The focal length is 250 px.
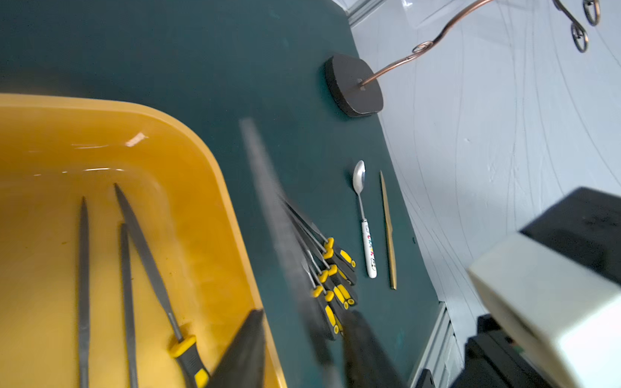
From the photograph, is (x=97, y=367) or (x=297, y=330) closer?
(x=97, y=367)

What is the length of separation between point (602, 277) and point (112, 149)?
0.229 m

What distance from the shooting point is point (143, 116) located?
0.144m

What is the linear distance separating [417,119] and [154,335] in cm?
60.3

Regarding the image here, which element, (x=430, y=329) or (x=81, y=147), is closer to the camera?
(x=81, y=147)

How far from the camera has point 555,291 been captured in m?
0.065

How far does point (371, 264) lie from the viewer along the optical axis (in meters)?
0.395

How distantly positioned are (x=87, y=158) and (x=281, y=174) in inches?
7.23

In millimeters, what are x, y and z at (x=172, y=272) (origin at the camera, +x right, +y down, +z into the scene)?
(-104, 54, 189)

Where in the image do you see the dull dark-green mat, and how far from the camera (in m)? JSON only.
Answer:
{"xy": [145, 23], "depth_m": 0.224}

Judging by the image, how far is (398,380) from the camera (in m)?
0.065

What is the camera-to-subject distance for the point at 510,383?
0.370ft

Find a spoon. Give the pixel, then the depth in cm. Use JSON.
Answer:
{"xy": [363, 214], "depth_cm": 42.2}

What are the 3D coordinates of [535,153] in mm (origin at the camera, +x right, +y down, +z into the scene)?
(427, -73, 479)

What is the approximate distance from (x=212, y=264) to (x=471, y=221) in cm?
56.0

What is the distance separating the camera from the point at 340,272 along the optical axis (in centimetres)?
32.6

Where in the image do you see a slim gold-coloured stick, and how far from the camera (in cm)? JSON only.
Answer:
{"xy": [389, 234], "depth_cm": 47.7}

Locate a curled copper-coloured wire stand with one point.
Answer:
(355,88)

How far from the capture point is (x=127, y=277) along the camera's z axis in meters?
0.169

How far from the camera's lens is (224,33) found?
294mm

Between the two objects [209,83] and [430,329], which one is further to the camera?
[430,329]
